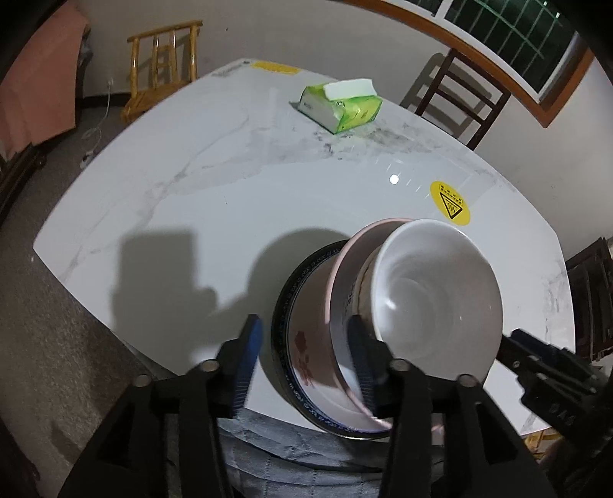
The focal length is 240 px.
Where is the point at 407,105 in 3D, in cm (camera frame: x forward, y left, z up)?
(90.6, -50.8, 77.2)

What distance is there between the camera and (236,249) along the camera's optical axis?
23.8cm

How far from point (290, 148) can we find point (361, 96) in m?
0.175

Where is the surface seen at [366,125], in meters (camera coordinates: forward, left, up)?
(0.400, -0.119, 0.265)

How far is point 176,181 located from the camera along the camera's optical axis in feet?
0.851

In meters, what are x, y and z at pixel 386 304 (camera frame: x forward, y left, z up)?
(0.171, -0.062, -0.034)

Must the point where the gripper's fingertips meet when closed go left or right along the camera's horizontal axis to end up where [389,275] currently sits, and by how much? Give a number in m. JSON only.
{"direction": "right", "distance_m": 0.063}

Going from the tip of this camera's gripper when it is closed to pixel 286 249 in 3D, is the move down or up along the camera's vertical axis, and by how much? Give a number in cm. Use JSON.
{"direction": "up", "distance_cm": 4.6}

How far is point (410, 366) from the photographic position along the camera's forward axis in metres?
0.074

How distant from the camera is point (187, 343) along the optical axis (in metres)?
0.189

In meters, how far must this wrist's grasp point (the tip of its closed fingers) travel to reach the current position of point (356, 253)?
0.053

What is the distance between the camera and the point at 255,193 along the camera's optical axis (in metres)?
0.273

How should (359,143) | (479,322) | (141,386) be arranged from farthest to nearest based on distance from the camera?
(359,143), (479,322), (141,386)

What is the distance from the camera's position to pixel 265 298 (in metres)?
0.223

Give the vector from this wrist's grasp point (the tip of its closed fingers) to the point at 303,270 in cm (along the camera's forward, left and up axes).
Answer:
(7.0, 0.1, 2.6)

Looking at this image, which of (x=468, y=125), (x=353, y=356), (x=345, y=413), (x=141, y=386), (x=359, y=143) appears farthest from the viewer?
(x=468, y=125)

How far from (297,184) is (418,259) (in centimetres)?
18.7

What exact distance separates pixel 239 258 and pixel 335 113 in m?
0.280

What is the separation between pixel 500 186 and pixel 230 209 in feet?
2.246

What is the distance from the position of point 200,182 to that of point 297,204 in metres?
0.127

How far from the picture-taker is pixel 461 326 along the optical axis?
0.150 meters

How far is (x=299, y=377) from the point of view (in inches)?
6.30

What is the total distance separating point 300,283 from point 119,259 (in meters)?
0.205

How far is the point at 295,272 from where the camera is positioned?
202mm

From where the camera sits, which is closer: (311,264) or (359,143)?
(311,264)

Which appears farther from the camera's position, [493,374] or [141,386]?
[493,374]

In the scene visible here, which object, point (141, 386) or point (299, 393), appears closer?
point (141, 386)
